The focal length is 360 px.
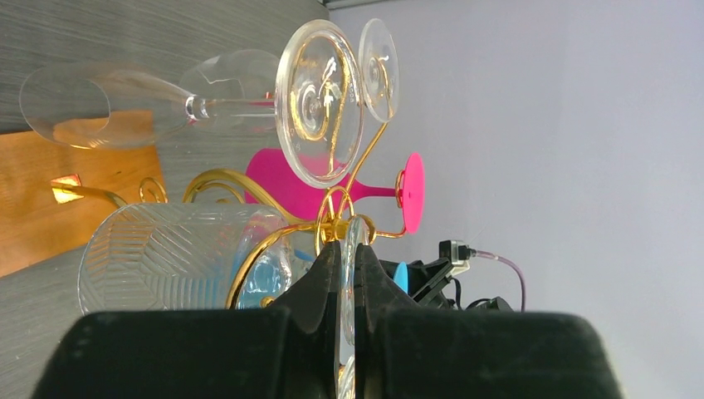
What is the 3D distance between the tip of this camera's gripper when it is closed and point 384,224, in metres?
0.74

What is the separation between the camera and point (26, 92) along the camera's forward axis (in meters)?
0.33

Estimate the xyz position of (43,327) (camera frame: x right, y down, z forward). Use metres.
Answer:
(-0.313, 0.128, 0.360)

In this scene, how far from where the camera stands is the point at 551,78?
701 millimetres

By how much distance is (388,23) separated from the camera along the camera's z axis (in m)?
0.82

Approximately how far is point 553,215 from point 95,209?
77.5 centimetres

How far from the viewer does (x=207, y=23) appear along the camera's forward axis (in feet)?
1.71

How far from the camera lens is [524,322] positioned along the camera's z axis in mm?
33

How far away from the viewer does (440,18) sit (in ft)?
2.53

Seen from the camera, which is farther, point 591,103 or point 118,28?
point 591,103

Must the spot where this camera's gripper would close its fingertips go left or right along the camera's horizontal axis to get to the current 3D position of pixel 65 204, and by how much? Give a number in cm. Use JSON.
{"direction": "left", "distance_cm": 28.2}

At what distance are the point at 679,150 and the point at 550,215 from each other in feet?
0.77

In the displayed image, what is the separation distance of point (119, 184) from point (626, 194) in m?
0.83

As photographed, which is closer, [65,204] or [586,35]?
[65,204]

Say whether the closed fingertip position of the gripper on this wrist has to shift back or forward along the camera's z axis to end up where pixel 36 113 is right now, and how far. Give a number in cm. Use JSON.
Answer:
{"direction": "forward", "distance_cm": 17.8}

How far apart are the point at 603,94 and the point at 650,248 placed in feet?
1.00

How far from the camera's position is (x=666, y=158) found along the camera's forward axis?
25.29 inches

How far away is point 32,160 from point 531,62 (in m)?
0.80

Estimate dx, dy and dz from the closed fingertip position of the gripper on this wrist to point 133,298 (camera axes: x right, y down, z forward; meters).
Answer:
(-0.082, 0.019, -0.011)

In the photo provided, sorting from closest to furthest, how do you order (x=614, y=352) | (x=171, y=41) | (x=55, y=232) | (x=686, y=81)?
(x=55, y=232) → (x=171, y=41) → (x=686, y=81) → (x=614, y=352)

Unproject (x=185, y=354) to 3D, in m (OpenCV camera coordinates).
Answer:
(-0.015, 0.013, 0.031)

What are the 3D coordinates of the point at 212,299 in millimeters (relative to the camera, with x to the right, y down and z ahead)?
(-52, 37, 134)

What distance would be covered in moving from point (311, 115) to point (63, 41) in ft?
1.20

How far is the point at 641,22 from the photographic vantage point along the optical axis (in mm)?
630

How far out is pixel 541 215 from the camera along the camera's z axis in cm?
74.3

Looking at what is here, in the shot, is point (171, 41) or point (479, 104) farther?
point (479, 104)

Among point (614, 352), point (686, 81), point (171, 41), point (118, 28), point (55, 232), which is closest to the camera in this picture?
point (55, 232)
